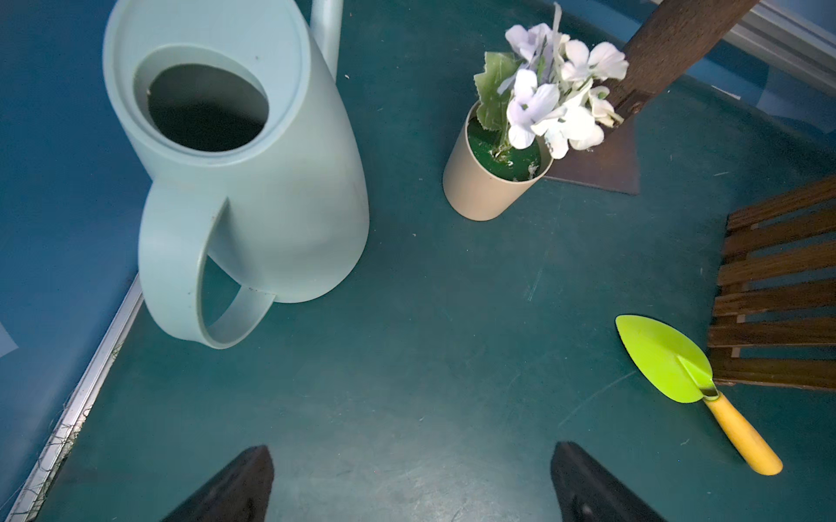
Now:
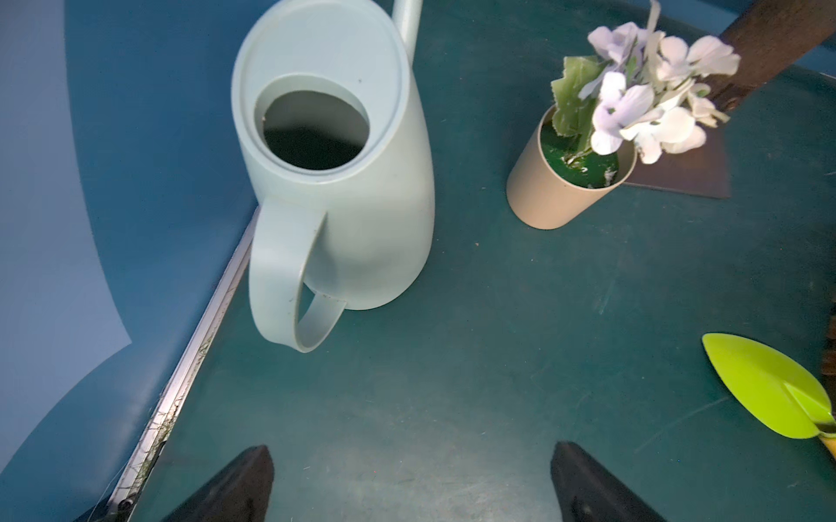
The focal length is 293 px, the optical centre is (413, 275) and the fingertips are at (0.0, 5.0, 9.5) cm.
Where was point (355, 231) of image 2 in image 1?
[267, 219]
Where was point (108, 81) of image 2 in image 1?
out of view
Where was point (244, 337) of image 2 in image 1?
[162, 336]
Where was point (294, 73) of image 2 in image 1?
[176, 44]
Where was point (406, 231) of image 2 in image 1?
[329, 219]
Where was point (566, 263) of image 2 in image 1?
[498, 253]
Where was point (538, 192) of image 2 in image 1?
[469, 184]
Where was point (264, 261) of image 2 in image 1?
[152, 252]
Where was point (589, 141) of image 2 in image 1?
[507, 135]
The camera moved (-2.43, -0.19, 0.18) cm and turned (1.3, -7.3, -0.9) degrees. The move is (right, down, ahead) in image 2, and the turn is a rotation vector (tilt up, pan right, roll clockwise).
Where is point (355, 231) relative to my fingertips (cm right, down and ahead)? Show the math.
Same point in image 1: (267, 219)
Lens distortion: small
Without the rotation = (267, 219) rotated by (-1.3, 7.3, 0.9) degrees = (312, 227)
Parallax in x = 312 − 355 = -43 px
Pixels from centre = 312 − 413 = -101 px
Depth = (focal length × move right − pixels from centre × move ahead) ÷ parallax = (293 × (-2.43) − (-101) × 0.18) ÷ (-43) = (-711.99 − (-18.18)) ÷ (-43) = -693.81 ÷ (-43) = 16.1 cm
Right of the camera ≈ -3.2 cm
Down from the camera ≈ -2.2 cm
From the fingertips = (right, down, depth) − fingertips = (-3.2, -2.2, 16.1) − (0.0, 5.0, 9.5) = (-3.2, -7.2, 6.6) cm
Would closing now pinch that exact spot? no
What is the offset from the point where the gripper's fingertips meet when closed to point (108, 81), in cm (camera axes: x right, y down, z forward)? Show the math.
Same point in image 1: out of view, so can't triangulate
Depth ≈ 17.9 cm
Right of the camera ≈ -18.7 cm
Down from the camera ≈ -11.2 cm
From the fingertips = (right, down, depth) − fingertips = (-18.7, -11.2, 17.9) − (0.0, 5.0, 9.5) = (-18.7, -16.2, 8.4) cm
Would closing now pinch that exact spot? no
